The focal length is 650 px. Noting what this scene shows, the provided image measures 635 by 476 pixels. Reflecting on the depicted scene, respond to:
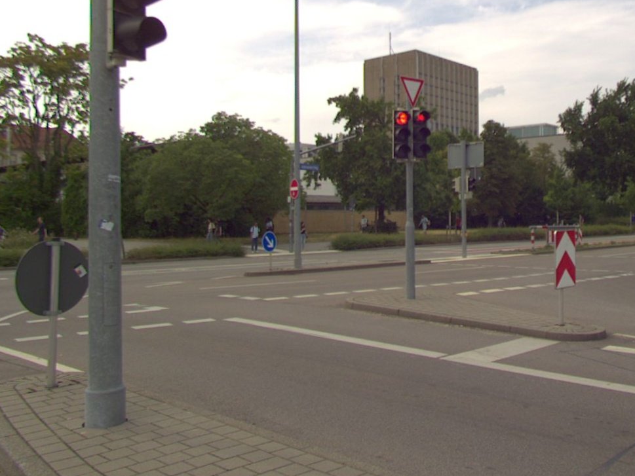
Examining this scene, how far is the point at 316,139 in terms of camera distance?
50947 millimetres

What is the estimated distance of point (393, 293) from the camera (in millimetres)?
12915

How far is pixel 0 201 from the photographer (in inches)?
2315

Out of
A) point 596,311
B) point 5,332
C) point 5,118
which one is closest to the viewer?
point 5,332

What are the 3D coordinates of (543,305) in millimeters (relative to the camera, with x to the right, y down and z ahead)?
(3949, 1160, 11077)

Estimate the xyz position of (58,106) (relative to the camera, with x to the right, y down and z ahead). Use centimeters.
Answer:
(-2159, -1094, 5869)

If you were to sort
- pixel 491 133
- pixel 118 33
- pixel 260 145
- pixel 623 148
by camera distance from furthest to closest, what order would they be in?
pixel 623 148 > pixel 491 133 > pixel 260 145 > pixel 118 33

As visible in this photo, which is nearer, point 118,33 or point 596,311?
point 118,33

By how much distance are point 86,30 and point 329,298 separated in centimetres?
845

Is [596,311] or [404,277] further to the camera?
[404,277]

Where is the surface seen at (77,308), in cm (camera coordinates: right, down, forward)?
(-408, 116, 1218)

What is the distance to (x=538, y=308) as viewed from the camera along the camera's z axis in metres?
10.8

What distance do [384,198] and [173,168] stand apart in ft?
53.0

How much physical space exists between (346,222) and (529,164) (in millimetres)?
25013

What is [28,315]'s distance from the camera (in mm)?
11437

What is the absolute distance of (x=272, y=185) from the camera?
3956 centimetres

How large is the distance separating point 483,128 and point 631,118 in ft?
71.1

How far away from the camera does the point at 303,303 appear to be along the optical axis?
11.6 m

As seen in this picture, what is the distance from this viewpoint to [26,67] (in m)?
54.3

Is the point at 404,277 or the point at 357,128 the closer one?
the point at 404,277

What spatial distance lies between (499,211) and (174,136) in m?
37.7

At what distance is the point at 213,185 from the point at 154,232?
521 inches

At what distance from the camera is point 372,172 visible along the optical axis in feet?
164
